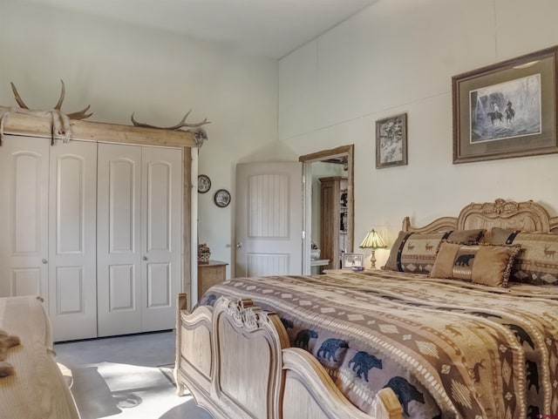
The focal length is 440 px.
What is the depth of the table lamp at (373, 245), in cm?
412.9
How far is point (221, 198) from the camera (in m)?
5.641
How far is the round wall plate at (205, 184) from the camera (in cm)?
551.6
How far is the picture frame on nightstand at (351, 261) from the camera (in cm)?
430.9
